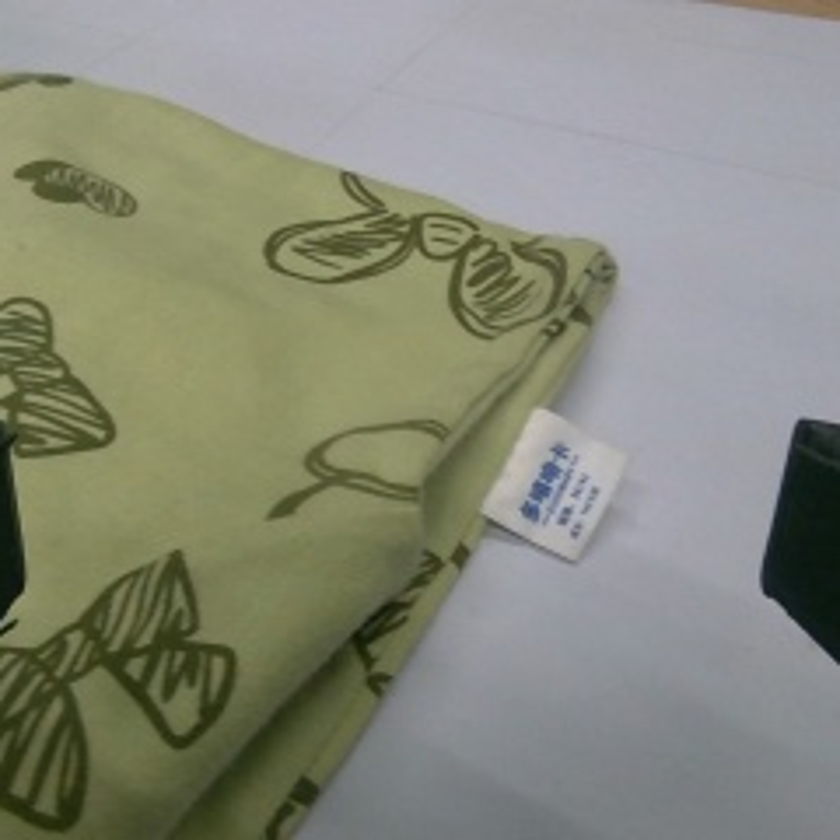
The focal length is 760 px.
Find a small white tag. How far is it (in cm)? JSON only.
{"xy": [554, 491], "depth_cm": 16.2}
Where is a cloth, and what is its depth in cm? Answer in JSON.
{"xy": [264, 344], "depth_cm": 16.0}
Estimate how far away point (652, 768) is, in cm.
12.5
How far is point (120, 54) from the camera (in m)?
0.327
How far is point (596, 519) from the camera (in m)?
0.159
